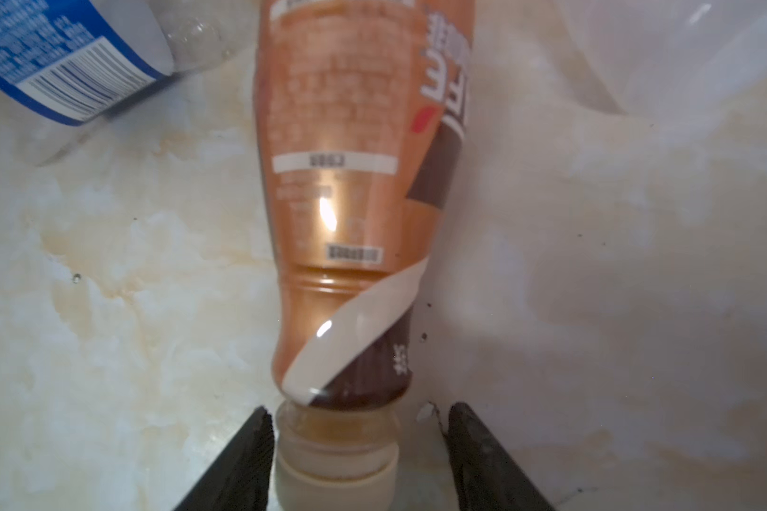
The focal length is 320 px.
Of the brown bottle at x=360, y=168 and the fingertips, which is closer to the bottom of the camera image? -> the fingertips
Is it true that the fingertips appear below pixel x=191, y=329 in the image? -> yes
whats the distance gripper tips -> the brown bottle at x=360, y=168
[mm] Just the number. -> 71
